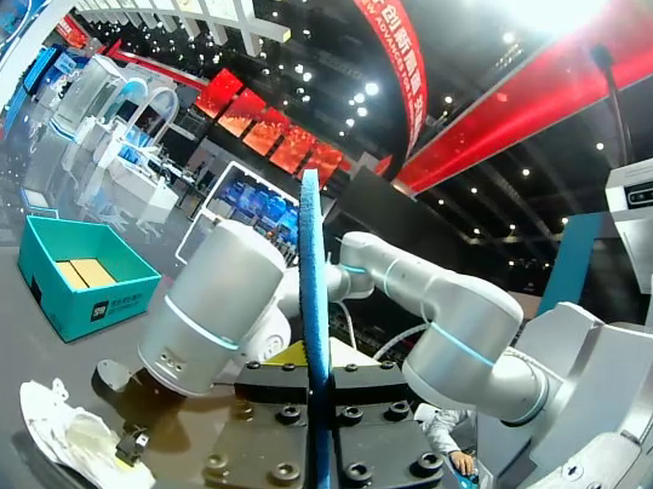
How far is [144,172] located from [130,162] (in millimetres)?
405

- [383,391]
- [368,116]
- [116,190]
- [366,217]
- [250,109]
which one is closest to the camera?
[383,391]

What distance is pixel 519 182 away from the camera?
411.0cm

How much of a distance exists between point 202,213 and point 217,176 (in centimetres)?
101.2

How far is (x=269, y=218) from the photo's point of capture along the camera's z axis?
240.07 inches

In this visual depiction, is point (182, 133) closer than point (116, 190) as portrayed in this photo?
No

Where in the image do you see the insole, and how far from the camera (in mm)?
[314,321], 89 mm

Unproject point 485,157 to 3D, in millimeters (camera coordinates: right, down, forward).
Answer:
(2624, -1449, 3498)

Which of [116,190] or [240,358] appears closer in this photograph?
[240,358]

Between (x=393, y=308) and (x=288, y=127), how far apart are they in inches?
212.16

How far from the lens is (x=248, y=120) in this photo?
19.181 feet

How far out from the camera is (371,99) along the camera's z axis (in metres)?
4.606

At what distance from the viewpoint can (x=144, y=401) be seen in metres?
0.354

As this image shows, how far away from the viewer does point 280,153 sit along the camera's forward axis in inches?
239.83

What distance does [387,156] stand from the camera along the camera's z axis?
5.852m

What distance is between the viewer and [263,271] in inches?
9.61

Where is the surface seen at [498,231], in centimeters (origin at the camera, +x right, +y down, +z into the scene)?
(458.2, -34.8, 573.8)

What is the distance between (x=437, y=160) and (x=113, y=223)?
5508 millimetres
